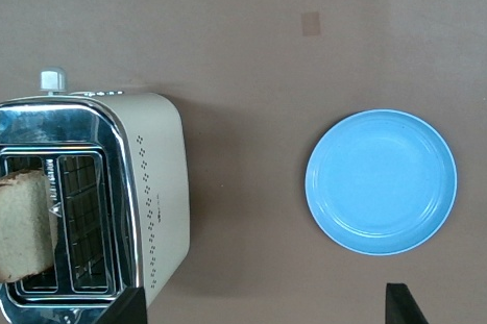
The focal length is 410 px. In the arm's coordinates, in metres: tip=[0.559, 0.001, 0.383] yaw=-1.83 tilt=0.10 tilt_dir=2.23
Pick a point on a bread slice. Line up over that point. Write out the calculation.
Bread slice: at (9, 223)
Going straight down, the gripper lands at: (304, 140)
Offset right in the picture ≈ -0.264 m
Offset up in the picture ≈ -0.040 m
Picture right, in the arm's axes = (cos(yaw), sin(yaw)) = (cos(-1.83), sin(-1.83)) = (-0.256, -0.967)
Picture up, in the arm's axes = (-sin(yaw), cos(yaw)) = (0.967, -0.256)
Move = offset right * picture right + offset up * picture up = -0.264 * (-0.256, -0.967) + (-0.040) * (0.967, -0.256) = (0.029, 0.266) m
New position = tip + move = (0.559, 0.001) + (0.029, 0.266) = (0.588, 0.267) m
Distance to move = sqrt(0.029^2 + 0.266^2) = 0.268 m
Lined up before the move (within 0.02 m)? 0.268 >= 0.02, so no
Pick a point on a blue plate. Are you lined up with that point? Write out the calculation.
Blue plate: at (382, 176)
Going straight down, the gripper lands at: (304, 140)
Offset right in the picture ≈ 0.105 m
Offset up in the picture ≈ -0.050 m
Picture right, in the arm's axes = (cos(yaw), sin(yaw)) = (cos(-1.83), sin(-1.83)) = (-0.256, -0.967)
Picture up, in the arm's axes = (-sin(yaw), cos(yaw)) = (0.967, -0.256)
Move = offset right * picture right + offset up * picture up = 0.105 * (-0.256, -0.967) + (-0.050) * (0.967, -0.256) = (-0.075, -0.089) m
New position = tip + move = (0.559, 0.001) + (-0.075, -0.089) = (0.484, -0.088) m
Distance to move = sqrt((-0.075)^2 + (-0.089)^2) = 0.116 m
Lined up (within 0.02 m)? 0.116 >= 0.02, so no
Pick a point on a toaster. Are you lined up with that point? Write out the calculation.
Toaster: at (106, 147)
Going straight down, the gripper lands at: (304, 140)
Offset right in the picture ≈ -0.177 m
Offset up in the picture ≈ 0.025 m
Picture right, in the arm's axes = (cos(yaw), sin(yaw)) = (cos(-1.83), sin(-1.83)) = (-0.256, -0.967)
Picture up, in the arm's axes = (-sin(yaw), cos(yaw)) = (0.967, -0.256)
Move = offset right * picture right + offset up * picture up = -0.177 * (-0.256, -0.967) + 0.025 * (0.967, -0.256) = (0.069, 0.165) m
New position = tip + move = (0.559, 0.001) + (0.069, 0.165) = (0.628, 0.166) m
Distance to move = sqrt(0.069^2 + 0.165^2) = 0.179 m
Lined up (within 0.02 m)? 0.179 >= 0.02, so no
